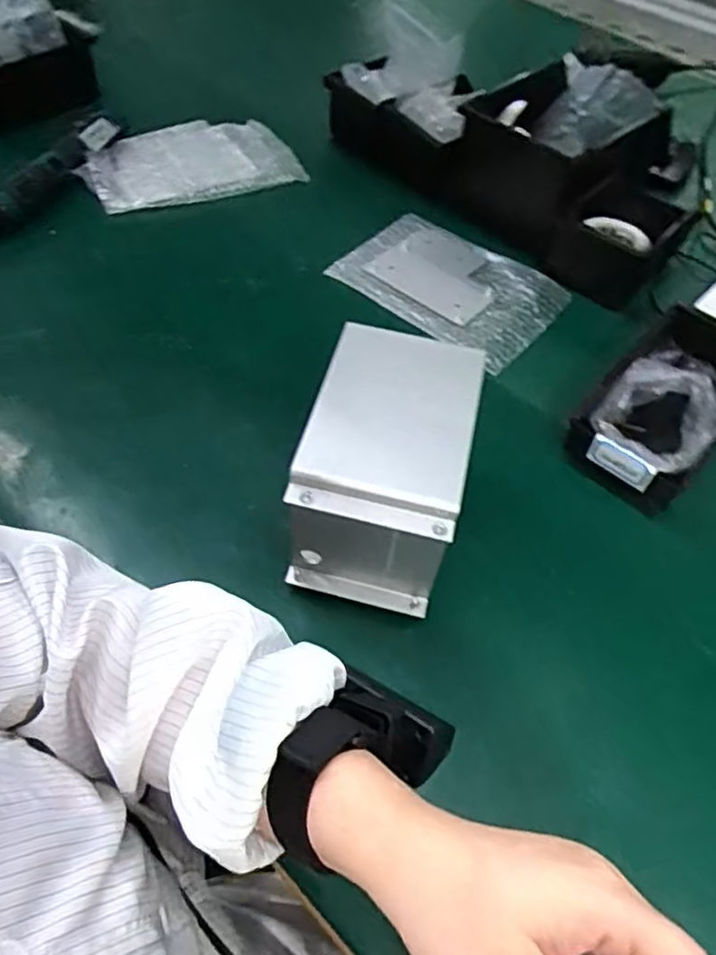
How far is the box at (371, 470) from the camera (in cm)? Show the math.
Edge pixels: (412, 336), (347, 601)
Actual size: about 19.9 cm
Size in pixels = sqrt((412 - 347)^2 + (601 - 336)^2) = 273 px
Focal length: about 670 px
Distance = focal length * actual size / size in pixels = 670 * 19.9 / 273 = 48.8 cm
